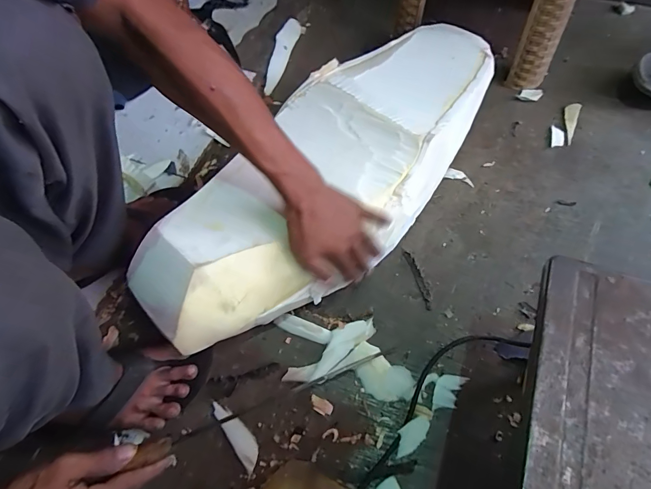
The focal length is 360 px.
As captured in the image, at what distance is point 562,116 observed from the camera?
2.287ft

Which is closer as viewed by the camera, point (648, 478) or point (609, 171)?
point (648, 478)

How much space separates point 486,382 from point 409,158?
0.334 metres

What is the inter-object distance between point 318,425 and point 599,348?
345 mm

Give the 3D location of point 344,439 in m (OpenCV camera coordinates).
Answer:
(0.025, 0.257, 0.479)

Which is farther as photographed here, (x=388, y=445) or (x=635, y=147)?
(x=635, y=147)

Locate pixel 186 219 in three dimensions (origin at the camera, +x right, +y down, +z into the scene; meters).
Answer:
(-0.181, -0.033, 0.476)

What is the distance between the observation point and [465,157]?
0.667 m

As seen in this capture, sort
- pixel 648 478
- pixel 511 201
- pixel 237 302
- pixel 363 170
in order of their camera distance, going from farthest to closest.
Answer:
pixel 511 201 > pixel 363 170 > pixel 237 302 > pixel 648 478

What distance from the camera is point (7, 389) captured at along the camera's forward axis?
196 mm

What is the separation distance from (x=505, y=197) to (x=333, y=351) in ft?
1.304

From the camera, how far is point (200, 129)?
737 mm

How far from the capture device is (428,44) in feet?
2.206

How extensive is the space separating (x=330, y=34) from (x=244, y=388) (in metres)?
0.806

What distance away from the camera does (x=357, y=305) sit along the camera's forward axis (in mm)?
562

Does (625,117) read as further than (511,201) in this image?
Yes

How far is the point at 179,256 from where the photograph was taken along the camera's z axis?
0.437m

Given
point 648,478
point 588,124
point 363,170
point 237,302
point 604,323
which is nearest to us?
point 648,478

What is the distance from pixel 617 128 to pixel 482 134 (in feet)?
0.829

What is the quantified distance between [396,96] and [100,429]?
65.5 cm

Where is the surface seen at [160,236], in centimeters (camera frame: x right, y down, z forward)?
(-20.3, -1.0, 44.9)

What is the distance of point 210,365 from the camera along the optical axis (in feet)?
1.745

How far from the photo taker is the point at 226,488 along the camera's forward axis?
1.538 feet
